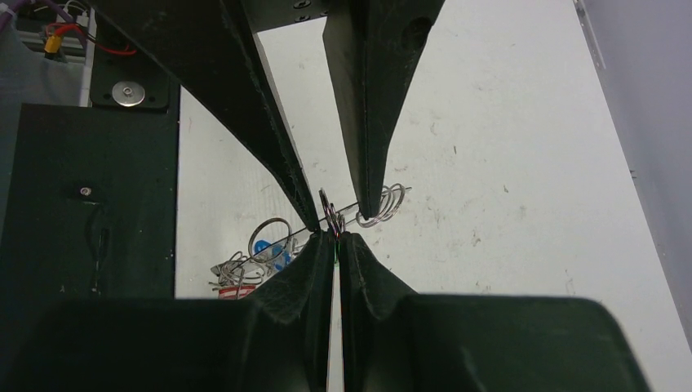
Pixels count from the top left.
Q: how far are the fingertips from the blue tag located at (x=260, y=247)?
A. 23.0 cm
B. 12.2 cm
A
